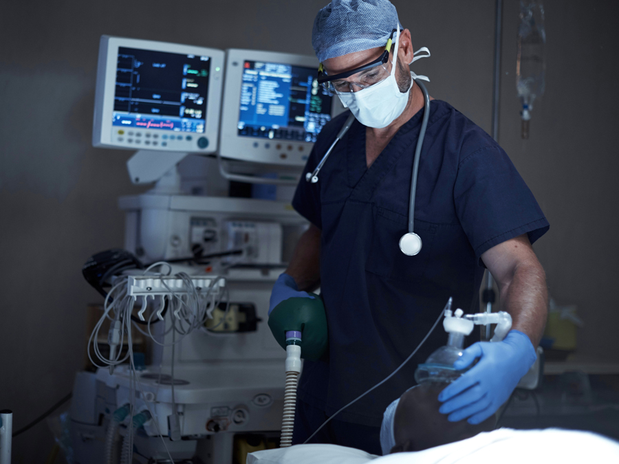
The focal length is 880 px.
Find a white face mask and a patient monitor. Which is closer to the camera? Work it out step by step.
White face mask: pixel (380, 97), depth ≈ 181.4 cm
Patient monitor: pixel (157, 96), depth ≈ 247.2 cm
Depths: 181.4 < 247.2
Closer to the camera: white face mask
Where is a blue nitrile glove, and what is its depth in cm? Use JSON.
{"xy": [487, 377], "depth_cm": 136.4}
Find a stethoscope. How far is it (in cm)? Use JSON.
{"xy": [410, 236], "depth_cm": 166.3}
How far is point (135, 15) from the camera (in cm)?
330.7
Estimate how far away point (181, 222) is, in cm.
249.1
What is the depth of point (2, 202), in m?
3.18
